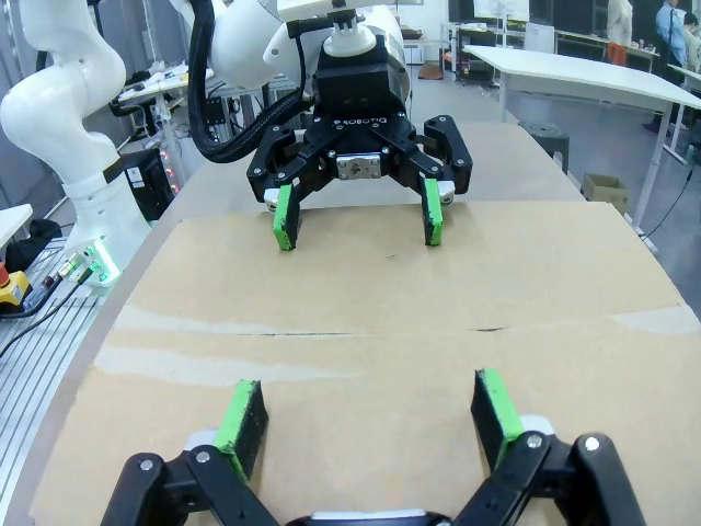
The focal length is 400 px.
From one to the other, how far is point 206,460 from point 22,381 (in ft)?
2.00

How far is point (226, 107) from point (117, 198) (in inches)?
59.90

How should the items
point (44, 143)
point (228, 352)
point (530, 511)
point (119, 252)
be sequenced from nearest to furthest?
point (530, 511), point (228, 352), point (44, 143), point (119, 252)

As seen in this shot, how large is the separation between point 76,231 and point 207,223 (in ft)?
1.52

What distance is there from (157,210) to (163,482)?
2.00m

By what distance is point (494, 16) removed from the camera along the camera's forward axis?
133.23 inches

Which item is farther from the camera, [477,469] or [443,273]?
[443,273]

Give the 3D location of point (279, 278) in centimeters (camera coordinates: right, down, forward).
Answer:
(-4.3, 0.4, 23.6)

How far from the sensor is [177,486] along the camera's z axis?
0.09 meters

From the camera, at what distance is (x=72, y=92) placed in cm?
43.4

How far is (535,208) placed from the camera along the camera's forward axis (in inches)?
10.58

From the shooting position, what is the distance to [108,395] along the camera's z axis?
0.569 feet

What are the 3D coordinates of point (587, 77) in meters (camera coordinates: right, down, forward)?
(0.858, -0.708, 1.141)

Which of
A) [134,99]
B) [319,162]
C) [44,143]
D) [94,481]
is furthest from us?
[134,99]

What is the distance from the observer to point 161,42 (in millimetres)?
4018

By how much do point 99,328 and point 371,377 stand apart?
326 millimetres

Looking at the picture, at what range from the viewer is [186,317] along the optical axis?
0.717 ft

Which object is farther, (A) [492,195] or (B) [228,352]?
(A) [492,195]

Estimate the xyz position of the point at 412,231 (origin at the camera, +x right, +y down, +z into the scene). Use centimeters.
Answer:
(4.0, -2.7, 26.0)

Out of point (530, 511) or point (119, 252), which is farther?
point (119, 252)

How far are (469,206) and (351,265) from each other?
0.10 meters

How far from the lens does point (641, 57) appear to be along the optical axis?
153.63 inches

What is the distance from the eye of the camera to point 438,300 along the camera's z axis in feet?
0.69
